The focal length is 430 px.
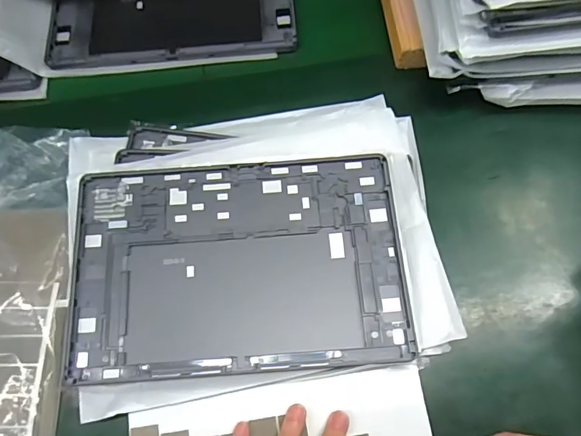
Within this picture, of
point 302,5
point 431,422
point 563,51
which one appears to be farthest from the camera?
point 302,5

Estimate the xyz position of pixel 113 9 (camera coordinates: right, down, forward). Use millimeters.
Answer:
(-188, -220, 465)

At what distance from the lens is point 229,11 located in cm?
46.5

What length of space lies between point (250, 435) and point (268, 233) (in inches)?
5.97

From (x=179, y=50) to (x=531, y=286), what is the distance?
39.2 cm

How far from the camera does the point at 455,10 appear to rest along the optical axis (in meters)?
0.338

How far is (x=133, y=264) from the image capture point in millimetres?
337

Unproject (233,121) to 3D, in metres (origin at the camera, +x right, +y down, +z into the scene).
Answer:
(-0.052, -0.087, 0.396)

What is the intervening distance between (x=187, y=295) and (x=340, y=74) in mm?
254

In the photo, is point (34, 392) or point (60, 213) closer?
point (34, 392)

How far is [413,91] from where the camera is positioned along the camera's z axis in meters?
0.405

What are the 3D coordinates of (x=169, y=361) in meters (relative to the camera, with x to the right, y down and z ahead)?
(-0.088, 0.105, 0.308)

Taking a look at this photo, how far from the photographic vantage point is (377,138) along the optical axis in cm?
37.5

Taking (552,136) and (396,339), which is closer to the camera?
(396,339)

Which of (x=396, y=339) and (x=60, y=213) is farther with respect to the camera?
(x=60, y=213)

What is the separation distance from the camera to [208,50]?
443 mm

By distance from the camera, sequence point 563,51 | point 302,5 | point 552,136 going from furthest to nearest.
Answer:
1. point 302,5
2. point 552,136
3. point 563,51

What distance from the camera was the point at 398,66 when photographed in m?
0.420

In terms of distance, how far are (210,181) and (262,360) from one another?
0.152m

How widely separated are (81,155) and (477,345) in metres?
0.365

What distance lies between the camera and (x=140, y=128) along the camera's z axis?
1.305 feet

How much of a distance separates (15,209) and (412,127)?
351 millimetres

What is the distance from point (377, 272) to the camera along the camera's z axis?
0.334 meters
